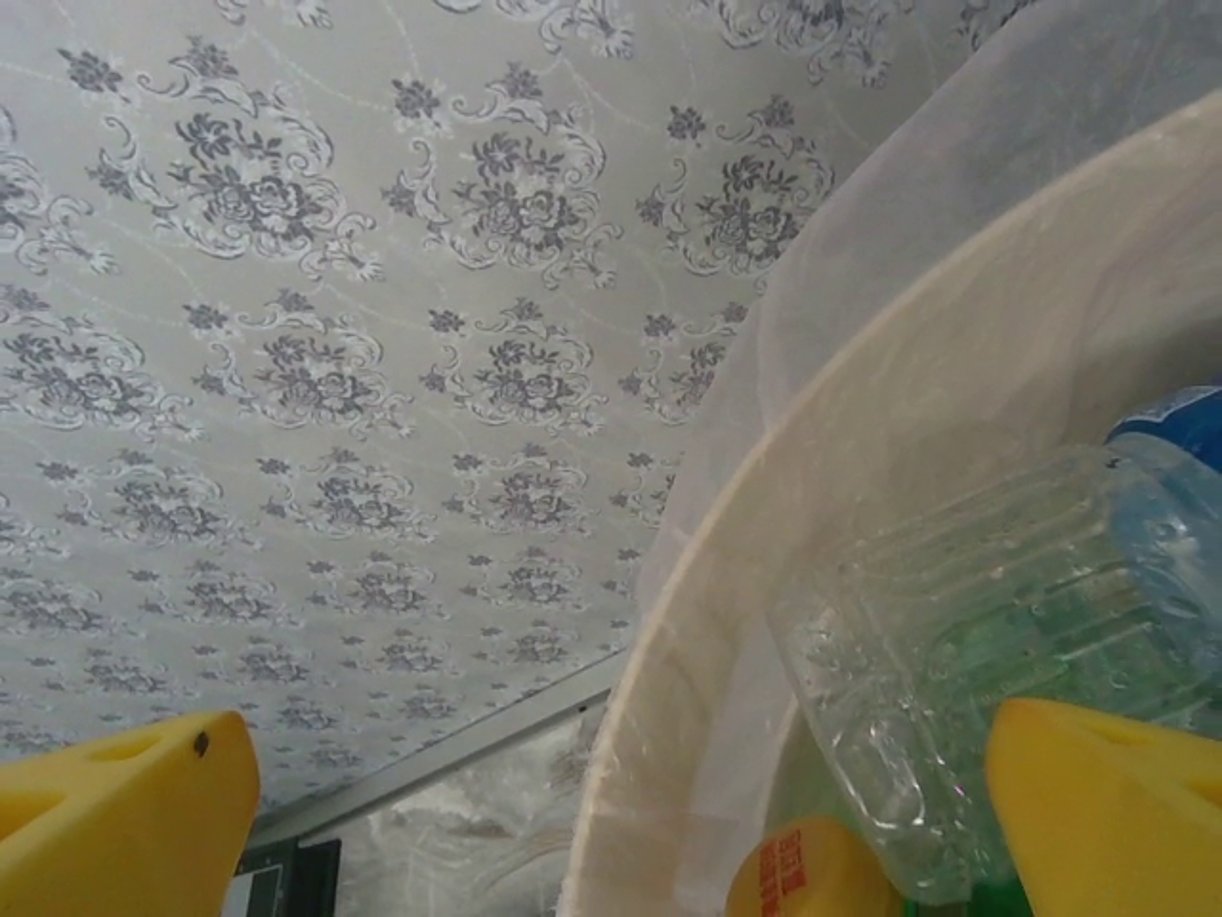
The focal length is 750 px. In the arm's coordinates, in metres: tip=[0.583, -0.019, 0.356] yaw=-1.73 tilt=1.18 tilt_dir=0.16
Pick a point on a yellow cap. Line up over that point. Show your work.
Yellow cap: pixel (821, 870)
Spot straight below the gripper: (866, 826)
Error right in the picture ≈ -0.007 m
Error up in the picture ≈ -0.007 m
Picture right, in the arm's axes = (cos(yaw), sin(yaw)) = (cos(-1.73), sin(-1.73)) = (-0.159, -0.987)
Picture up, in the arm's axes = (-sin(yaw), cos(yaw)) = (0.987, -0.159)
Move = error right × picture right + error up × picture up = -0.007 × (-0.159, -0.987) + (-0.007) × (0.987, -0.159) = (-0.006, 0.008) m
New position = tip + move = (0.583, -0.019) + (-0.006, 0.008) = (0.577, -0.011) m
Length of the move = √((-0.006)² + 0.008²) = 0.010 m
Lined up already (within 0.02 m)? 0.010 < 0.02, so yes
